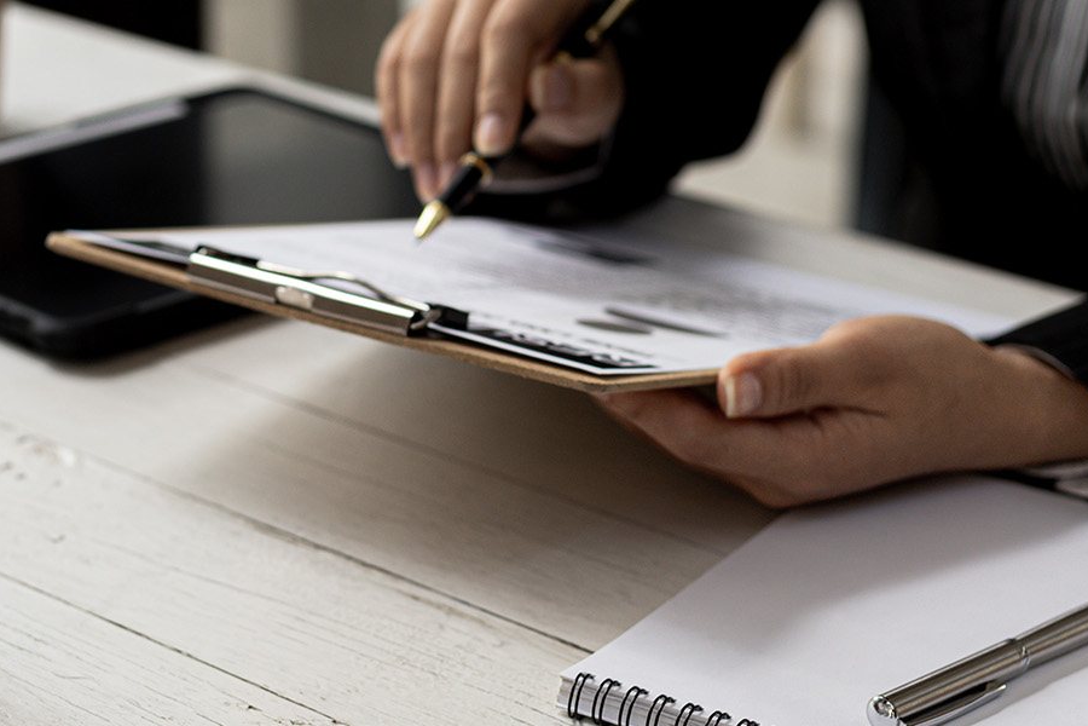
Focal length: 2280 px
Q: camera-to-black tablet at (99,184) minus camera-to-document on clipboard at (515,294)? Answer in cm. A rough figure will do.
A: 17 centimetres
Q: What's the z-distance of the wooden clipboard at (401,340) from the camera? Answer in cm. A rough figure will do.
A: 63 centimetres
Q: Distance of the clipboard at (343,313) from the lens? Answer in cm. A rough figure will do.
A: 65 centimetres
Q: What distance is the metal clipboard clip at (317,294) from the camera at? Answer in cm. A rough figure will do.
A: 65 centimetres
